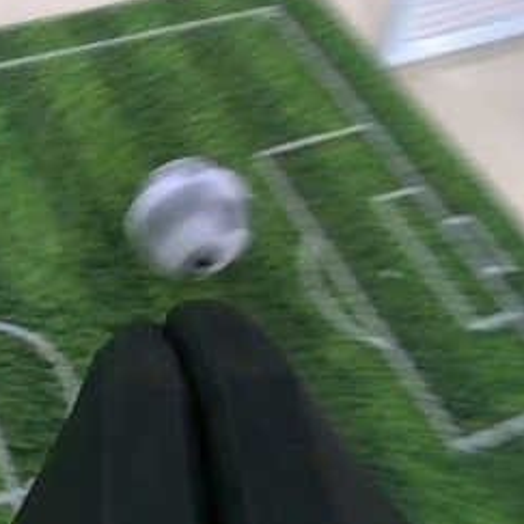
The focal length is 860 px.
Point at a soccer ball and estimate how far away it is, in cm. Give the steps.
Pixel: (188, 214)
Edges: (126, 217), (249, 217)
Size in the image = 249 - 126 = 123 px
True size: about 2.3 cm
Depth = focal length * true size / size in the image = 860 * 2.3 / 123 = 16.1 cm
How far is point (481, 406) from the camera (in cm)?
15.2
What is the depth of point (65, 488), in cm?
6.6
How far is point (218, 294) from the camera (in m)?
0.163
